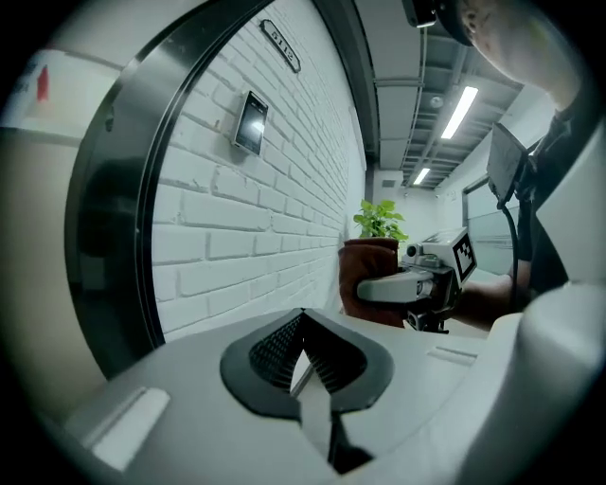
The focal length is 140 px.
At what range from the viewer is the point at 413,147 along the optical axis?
2372 millimetres

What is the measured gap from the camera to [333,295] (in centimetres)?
134.2

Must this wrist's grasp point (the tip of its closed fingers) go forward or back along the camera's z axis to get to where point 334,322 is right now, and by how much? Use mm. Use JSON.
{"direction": "back", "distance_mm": 25}

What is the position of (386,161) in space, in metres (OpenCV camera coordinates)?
(1.927, -1.851, 2.768)

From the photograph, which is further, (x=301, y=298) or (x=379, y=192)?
(x=379, y=192)

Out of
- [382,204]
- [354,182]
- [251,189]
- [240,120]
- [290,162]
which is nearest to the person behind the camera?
[240,120]

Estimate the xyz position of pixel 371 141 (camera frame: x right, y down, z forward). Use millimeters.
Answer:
(1503, -2200, 2586)

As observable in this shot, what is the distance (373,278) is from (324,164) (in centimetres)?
74.1

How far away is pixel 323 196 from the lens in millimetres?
772

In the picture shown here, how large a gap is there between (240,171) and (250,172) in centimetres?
3.2

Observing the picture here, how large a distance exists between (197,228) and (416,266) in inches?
14.65

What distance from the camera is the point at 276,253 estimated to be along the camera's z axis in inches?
17.76

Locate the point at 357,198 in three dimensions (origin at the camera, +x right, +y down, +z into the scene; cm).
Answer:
(82.7, -65.9, 204.9)

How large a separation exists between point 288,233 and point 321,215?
33.3 cm

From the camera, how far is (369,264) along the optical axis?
0.165m

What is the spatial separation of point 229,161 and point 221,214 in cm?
11.6

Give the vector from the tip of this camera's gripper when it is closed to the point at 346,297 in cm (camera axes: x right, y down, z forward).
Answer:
(4.8, 2.0, 6.5)

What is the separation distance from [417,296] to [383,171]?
12.816 feet

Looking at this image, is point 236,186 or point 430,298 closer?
point 430,298

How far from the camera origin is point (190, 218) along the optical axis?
0.213 meters

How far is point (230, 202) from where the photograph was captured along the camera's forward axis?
28.4cm

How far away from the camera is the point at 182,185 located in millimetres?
189

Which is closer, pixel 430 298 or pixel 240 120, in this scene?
pixel 430 298

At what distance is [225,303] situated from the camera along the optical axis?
29.4cm

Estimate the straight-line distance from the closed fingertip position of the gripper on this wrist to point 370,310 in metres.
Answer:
0.099

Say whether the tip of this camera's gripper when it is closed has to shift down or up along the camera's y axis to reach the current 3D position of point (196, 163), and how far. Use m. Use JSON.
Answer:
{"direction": "up", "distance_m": 0.194}

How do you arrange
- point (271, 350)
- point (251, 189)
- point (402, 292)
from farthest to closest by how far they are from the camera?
point (251, 189) → point (402, 292) → point (271, 350)
